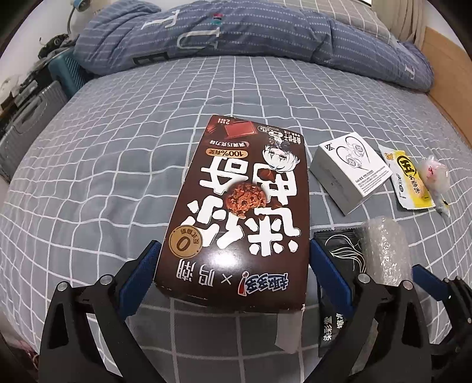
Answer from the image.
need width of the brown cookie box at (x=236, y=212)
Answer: 8.9 cm.
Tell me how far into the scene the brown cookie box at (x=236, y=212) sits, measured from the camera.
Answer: 11.3 cm.
